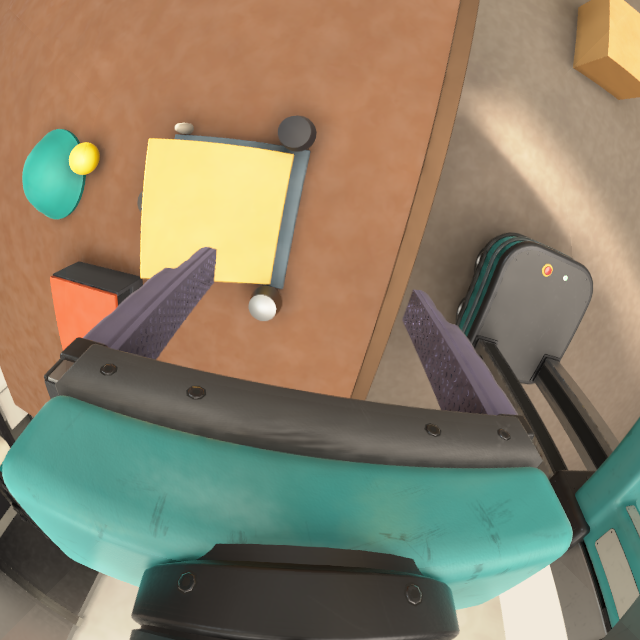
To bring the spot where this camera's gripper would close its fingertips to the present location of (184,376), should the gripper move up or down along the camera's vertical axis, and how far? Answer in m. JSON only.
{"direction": "down", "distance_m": 0.036}

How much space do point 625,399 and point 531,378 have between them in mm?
1253

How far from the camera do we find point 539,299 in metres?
1.02

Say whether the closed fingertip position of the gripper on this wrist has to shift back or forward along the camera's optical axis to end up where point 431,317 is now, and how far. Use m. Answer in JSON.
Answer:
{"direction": "back", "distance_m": 0.036}

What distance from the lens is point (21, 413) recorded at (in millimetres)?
992

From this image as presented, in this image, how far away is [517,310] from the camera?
1048mm

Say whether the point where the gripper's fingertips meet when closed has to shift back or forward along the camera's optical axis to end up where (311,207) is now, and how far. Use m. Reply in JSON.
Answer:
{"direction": "forward", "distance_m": 0.253}

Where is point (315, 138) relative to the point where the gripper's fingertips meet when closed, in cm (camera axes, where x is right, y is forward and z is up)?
(-0.2, 18.8, 22.4)

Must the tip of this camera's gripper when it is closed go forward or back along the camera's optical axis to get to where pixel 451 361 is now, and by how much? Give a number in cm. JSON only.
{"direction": "back", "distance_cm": 6.9}

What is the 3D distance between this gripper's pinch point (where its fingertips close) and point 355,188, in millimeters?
293

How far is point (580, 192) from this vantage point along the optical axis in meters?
1.04

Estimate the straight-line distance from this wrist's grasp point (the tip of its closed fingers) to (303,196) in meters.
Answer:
0.29

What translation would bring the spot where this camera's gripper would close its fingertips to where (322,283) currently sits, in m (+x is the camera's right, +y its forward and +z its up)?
(0.008, 0.304, 0.035)

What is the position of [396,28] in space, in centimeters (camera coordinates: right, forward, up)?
(10.9, 32.3, 41.6)

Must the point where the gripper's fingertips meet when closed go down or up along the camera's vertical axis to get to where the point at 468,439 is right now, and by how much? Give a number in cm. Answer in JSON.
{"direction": "down", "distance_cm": 5.4}

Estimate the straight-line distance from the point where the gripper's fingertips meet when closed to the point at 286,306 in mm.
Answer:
333

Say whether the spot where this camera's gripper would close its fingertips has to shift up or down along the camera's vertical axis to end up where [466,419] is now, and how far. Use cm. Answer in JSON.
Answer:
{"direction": "down", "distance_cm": 5.0}

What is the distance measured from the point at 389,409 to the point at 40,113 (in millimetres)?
822

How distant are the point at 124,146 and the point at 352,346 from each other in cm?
53.7

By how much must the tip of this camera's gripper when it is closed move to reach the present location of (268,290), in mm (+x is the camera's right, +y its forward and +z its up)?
(-74, 285, 23)
